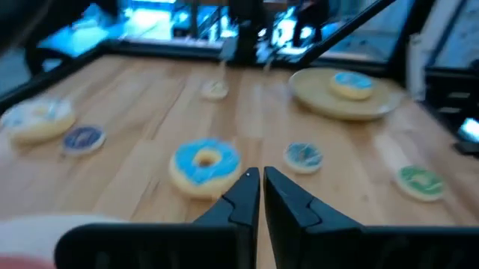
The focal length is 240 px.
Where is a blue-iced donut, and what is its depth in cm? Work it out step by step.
Position in the image: (205, 164)
Edges: (170, 168), (239, 168)
Size in the image = 239 - 170 = 69 px
Actual size ≈ 7.8 cm
Distance = focal length · actual size / size in the image = 240 · 7.8 / 69 = 27.1 cm
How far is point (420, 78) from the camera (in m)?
0.520
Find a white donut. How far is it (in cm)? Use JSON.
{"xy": [39, 119], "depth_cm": 32.3}
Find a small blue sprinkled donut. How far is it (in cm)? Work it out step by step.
Position in the image: (303, 156)
Edges: (284, 158), (322, 158)
Size in the image = 322 - 284 = 38 px
Actual size ≈ 4.9 cm
Distance = focal length · actual size / size in the image = 240 · 4.9 / 38 = 30.9 cm
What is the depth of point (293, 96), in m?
0.488
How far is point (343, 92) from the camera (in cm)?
46.2
